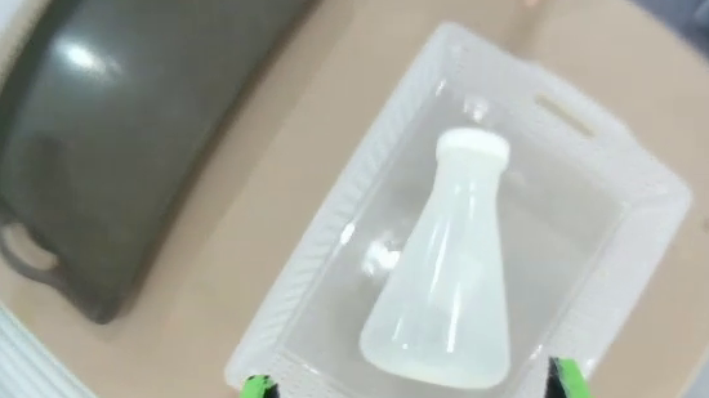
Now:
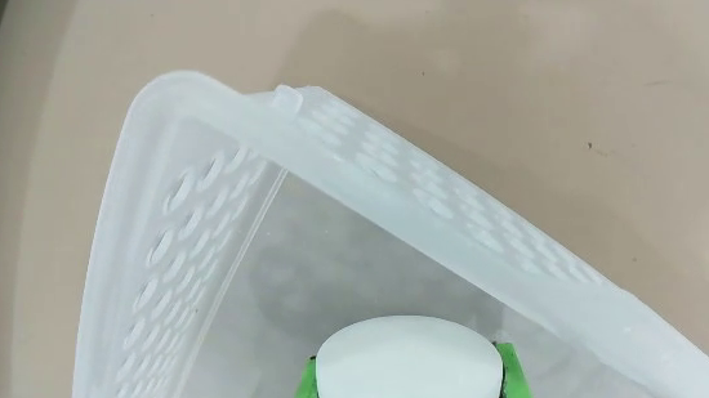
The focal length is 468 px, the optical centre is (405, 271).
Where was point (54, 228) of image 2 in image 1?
[307, 129]
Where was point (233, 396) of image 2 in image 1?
[389, 219]
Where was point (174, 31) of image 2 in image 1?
[391, 54]
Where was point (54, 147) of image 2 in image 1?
[321, 91]
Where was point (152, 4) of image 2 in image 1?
[382, 43]
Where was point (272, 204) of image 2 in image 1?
[425, 115]
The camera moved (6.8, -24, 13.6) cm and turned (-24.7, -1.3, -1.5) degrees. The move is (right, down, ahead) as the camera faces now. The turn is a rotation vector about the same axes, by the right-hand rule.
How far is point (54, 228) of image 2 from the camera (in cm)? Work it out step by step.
Match in image 1: (307, 129)
Lens distortion: too large to triangulate
Depth ≈ 14.4 cm
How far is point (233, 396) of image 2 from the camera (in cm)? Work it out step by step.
Match in image 1: (389, 219)
Lens distortion: too large to triangulate
Depth ≈ 17.7 cm
